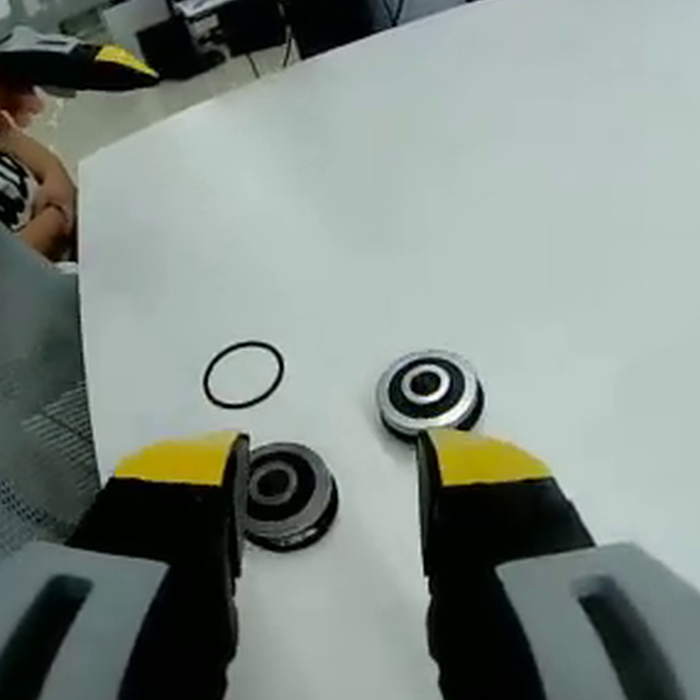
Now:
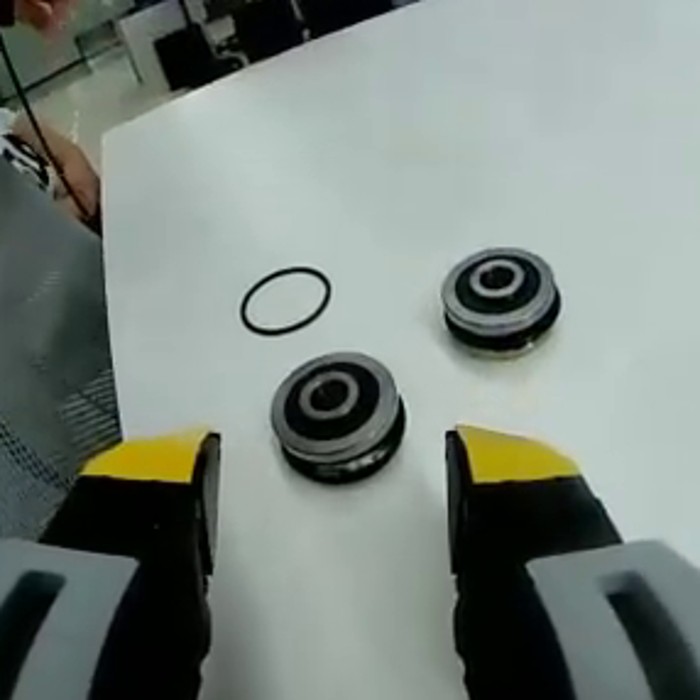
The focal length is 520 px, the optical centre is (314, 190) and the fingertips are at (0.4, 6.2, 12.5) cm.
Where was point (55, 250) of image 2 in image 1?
[31, 296]
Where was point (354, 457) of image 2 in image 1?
[297, 532]
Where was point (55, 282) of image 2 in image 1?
[32, 326]
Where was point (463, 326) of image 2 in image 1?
[395, 427]
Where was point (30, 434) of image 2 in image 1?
[25, 487]
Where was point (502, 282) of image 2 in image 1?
[430, 388]
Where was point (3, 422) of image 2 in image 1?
out of view
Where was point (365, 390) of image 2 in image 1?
[303, 477]
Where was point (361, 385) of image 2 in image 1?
[299, 473]
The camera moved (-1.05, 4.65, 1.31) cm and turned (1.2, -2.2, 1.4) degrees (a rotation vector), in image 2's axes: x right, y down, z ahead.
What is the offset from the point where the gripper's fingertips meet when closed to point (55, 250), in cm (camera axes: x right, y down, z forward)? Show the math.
Same point in image 1: (31, 296)
Lens distortion: too large to triangulate
Estimated depth ≈ 30.5 cm
Right of the camera ≈ -16.8 cm
Down from the camera ≈ 3.9 cm
From the fingertips = (right, down, depth) - fingertips = (-16.8, 3.9, 30.5) - (0.4, 6.2, 12.5) = (-17.2, -2.3, 18.0) cm
Would the fingertips close on that exact spot? no
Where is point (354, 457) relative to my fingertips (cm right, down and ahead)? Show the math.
Same point in image 1: (297, 532)
Lens distortion: too large to triangulate
Estimated depth ≈ 13.9 cm
Right of the camera ≈ 1.2 cm
Down from the camera ≈ 7.9 cm
From the fingertips = (right, down, depth) - fingertips = (1.2, 7.9, 13.9) - (0.4, 6.2, 12.5) = (0.8, 1.7, 1.4) cm
Would the fingertips close on that exact spot? maybe
